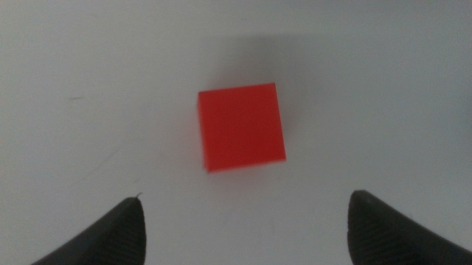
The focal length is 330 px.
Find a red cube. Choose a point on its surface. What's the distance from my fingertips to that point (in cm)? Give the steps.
Where the fingertips would meet: at (250, 214), depth ≈ 11.9 cm
Red cube: at (238, 110), depth ≈ 21.0 cm
Forward = object depth − fingertip depth = 21.0 − 11.9 = 9.1 cm
Right of the fingertips ≈ -0.4 cm
Down from the fingertips ≈ -4.4 cm
Total distance = √(forward² + right² + down²) = √(9.1² + (-0.4)² + (-4.4)²) = 10.1 cm
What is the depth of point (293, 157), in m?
0.264
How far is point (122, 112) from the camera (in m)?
0.249
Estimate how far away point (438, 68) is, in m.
0.287
